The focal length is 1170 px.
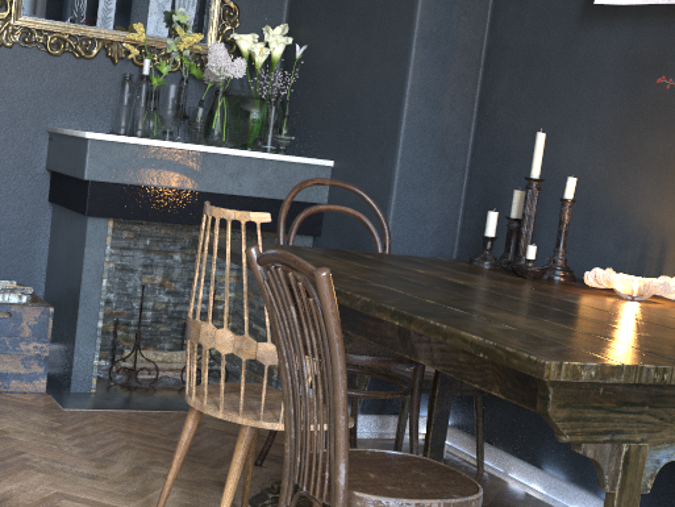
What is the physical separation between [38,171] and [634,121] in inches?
93.6

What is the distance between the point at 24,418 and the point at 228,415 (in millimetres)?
1406

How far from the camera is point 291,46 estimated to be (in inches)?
198

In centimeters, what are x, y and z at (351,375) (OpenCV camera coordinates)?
(5, 45, 433)

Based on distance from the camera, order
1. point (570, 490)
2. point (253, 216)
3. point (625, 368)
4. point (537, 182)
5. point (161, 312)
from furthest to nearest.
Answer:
point (161, 312)
point (570, 490)
point (537, 182)
point (253, 216)
point (625, 368)

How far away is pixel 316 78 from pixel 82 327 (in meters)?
1.40

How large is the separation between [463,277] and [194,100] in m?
2.21

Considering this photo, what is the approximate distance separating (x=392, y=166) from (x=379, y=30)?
21.1 inches

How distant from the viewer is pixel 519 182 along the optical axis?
402 cm

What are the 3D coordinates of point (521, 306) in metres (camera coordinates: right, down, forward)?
(0.40, 0.11, 2.56)

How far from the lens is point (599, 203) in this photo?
3.66 m

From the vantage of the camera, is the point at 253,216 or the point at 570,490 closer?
the point at 253,216

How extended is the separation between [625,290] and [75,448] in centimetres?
173

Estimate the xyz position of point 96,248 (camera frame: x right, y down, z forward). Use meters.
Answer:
(-0.89, -0.02, 4.26)

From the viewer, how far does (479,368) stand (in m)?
2.41

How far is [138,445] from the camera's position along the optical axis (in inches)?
146

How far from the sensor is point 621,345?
2.12 m

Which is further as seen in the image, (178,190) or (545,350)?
(178,190)

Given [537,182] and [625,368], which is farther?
[537,182]

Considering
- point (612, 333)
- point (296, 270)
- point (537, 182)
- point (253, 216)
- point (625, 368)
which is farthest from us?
point (537, 182)

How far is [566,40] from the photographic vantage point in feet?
12.7

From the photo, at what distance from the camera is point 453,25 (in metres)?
4.19

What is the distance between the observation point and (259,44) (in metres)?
4.88
